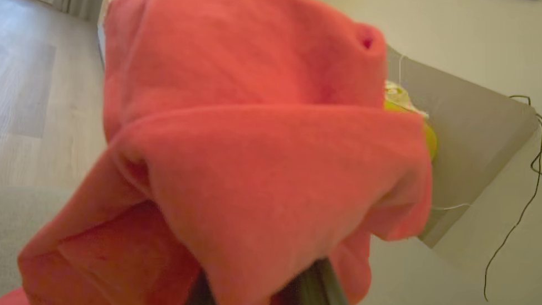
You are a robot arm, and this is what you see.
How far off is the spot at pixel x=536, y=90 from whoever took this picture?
The spot at pixel x=536, y=90 sits about 112.2 centimetres away.
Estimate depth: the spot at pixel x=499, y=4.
Its depth is about 126.2 centimetres.
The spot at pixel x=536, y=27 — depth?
Maybe 114.6 centimetres.
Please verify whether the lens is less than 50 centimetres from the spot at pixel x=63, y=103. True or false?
False
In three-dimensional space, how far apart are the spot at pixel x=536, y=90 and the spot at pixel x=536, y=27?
Roughly 28.5 centimetres in a straight line.
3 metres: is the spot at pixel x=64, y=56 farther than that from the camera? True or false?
False
